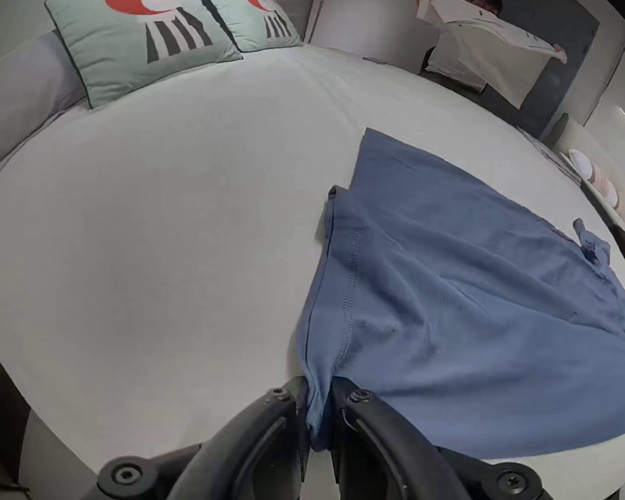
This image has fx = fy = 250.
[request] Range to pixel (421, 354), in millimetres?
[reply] Roughly 135 mm
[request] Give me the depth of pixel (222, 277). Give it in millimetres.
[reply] Roughly 141 mm
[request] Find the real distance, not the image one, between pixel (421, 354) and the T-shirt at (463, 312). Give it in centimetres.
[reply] Roughly 5.2 cm
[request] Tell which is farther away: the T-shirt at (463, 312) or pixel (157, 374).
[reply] The T-shirt at (463, 312)
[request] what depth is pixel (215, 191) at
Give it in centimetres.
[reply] Roughly 18.6 cm
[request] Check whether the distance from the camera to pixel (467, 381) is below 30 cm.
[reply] Yes
